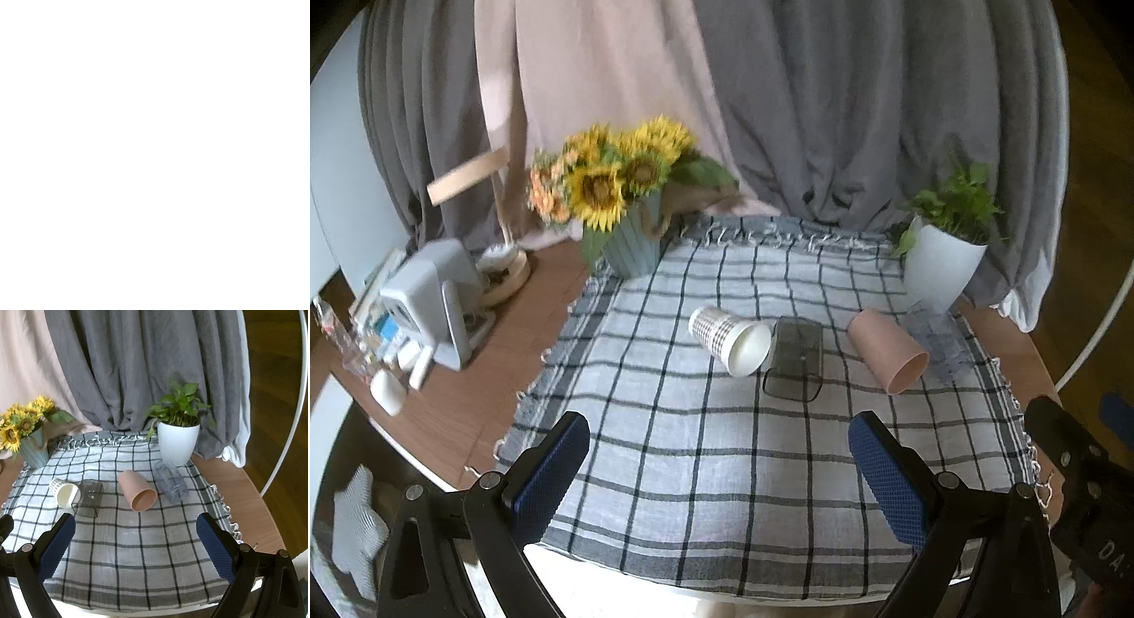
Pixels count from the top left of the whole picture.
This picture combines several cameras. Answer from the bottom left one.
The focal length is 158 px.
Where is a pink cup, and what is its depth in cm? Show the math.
Location: (138, 490)
Opposite edges: (125, 498), (146, 481)
Apparent span = √((146 − 125)² + (498 − 481)²) = 27 px
Physical span ≈ 6.8 cm
Distance = focal length × physical span / apparent span = 158 × 6.8 / 27 = 39.8 cm
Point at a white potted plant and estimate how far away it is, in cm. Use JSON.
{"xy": [177, 442], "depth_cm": 46.4}
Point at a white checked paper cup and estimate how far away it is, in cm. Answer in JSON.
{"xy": [64, 491], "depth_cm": 38.8}
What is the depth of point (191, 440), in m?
0.46
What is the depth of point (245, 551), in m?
0.06
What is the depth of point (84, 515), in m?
0.39
